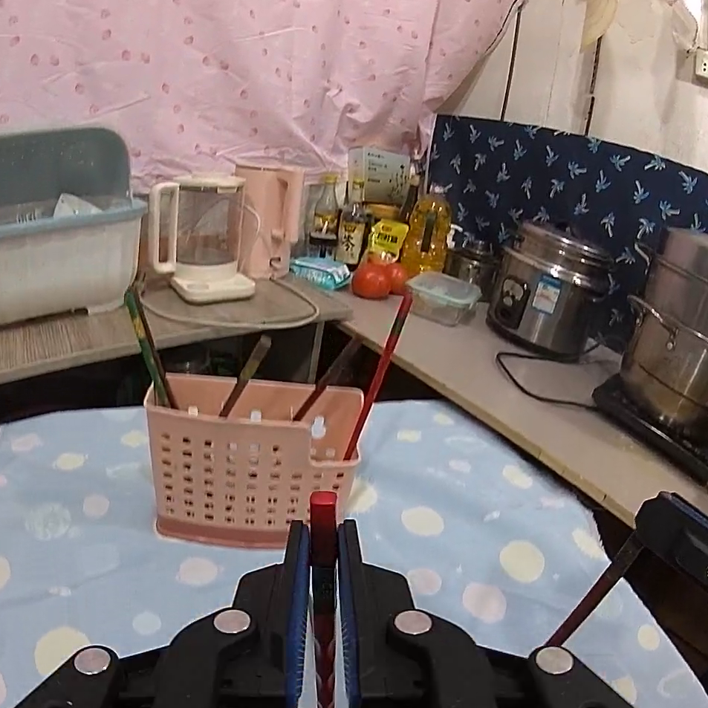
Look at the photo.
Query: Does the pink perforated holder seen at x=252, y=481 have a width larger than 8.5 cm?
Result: yes
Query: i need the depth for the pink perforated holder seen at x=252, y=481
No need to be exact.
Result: 15 in
